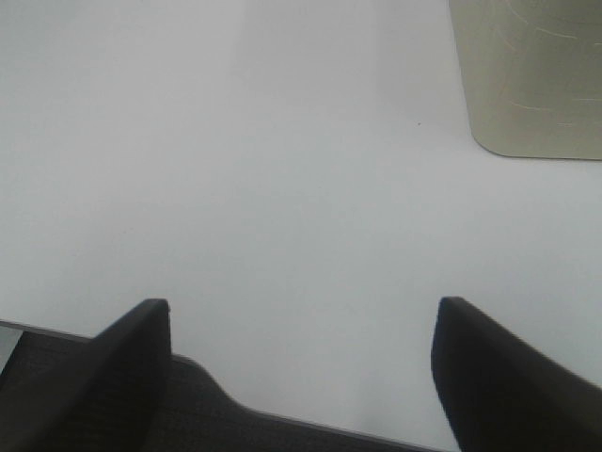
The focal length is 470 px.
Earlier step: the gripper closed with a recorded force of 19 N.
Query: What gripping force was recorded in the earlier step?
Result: The recorded gripping force was 19 N.
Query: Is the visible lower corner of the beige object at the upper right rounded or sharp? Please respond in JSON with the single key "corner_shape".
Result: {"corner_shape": "rounded"}
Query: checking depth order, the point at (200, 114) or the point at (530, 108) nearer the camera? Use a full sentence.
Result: In the comparison between the point at (200, 114) and the point at (530, 108), the closer to the camera is the point at (530, 108).
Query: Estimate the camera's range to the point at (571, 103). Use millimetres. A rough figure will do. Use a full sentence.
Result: Along the camera's viewing axis, the point at (571, 103) is 358 mm out.
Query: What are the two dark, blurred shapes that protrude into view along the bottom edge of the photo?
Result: They appear to be the fingers of the gripper.
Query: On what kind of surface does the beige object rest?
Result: It rests on a smooth, pale grey or white tabletop.
